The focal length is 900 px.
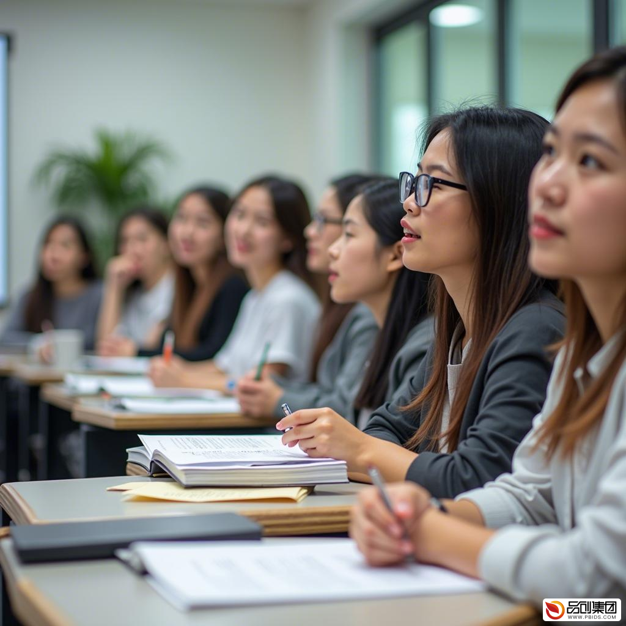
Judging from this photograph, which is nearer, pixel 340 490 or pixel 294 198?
pixel 340 490

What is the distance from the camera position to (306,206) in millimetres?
3359

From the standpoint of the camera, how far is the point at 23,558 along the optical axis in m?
0.96

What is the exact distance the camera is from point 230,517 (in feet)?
3.61

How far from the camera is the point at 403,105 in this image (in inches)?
218

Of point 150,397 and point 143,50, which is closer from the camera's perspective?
point 150,397

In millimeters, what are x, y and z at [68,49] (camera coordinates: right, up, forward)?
(-1654, 1782, 6102)

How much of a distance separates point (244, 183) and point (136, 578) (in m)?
5.53

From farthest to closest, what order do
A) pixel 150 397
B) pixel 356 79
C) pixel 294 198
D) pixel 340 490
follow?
pixel 356 79 → pixel 294 198 → pixel 150 397 → pixel 340 490

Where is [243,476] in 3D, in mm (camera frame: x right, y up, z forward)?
(-101, -238, 1313)

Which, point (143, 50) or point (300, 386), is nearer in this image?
point (300, 386)

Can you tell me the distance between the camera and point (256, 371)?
272 cm

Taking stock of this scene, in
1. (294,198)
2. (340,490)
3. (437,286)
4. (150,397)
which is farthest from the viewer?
(294,198)

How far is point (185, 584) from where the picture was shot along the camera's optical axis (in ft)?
2.83

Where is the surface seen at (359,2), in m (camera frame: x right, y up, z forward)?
(0.27, 1.84, 5.35)

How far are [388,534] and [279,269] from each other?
2443 mm

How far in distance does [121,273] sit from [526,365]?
3.68 metres

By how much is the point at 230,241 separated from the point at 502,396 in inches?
90.2

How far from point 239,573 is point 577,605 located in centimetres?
34

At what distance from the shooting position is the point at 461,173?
4.93 feet

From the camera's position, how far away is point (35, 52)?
6.03m

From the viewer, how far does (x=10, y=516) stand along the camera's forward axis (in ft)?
4.19

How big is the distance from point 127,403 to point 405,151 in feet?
11.4
